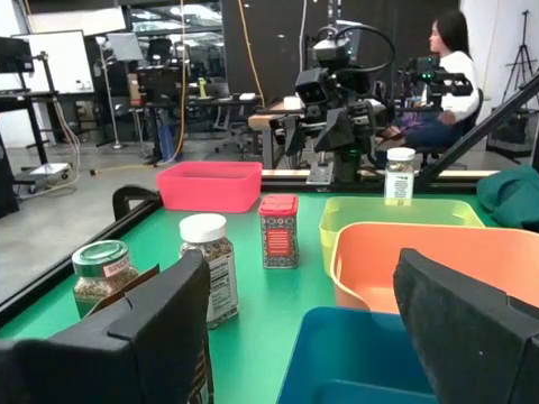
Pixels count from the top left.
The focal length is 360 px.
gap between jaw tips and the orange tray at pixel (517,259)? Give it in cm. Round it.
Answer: 37cm
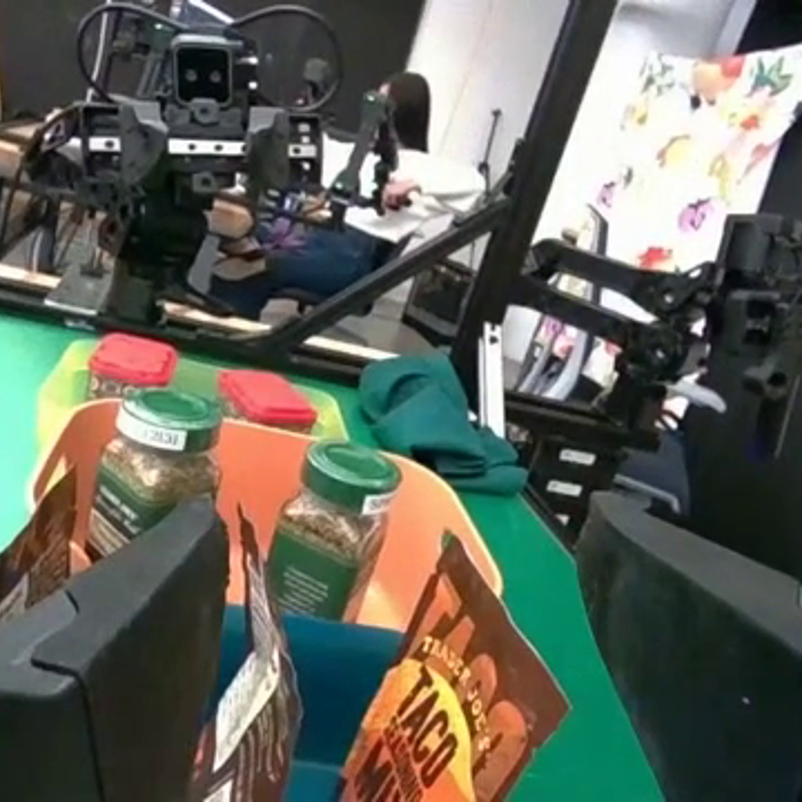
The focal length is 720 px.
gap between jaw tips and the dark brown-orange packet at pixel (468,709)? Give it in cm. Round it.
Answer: 12cm
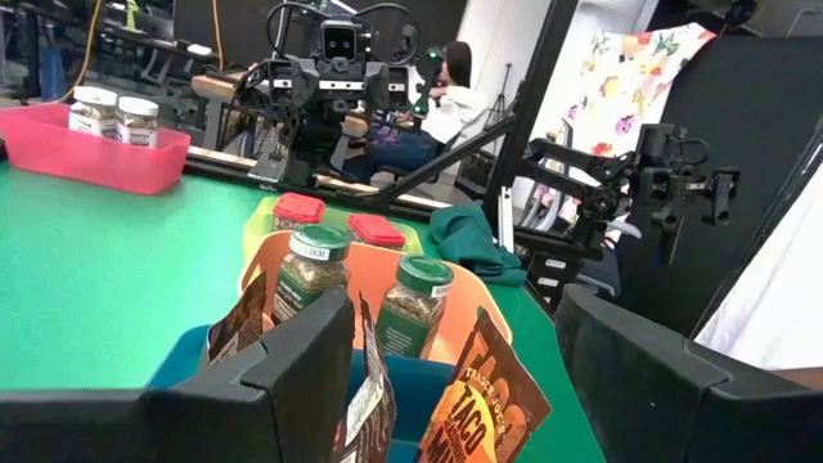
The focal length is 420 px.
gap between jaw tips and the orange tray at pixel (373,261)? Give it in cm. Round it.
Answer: 32cm
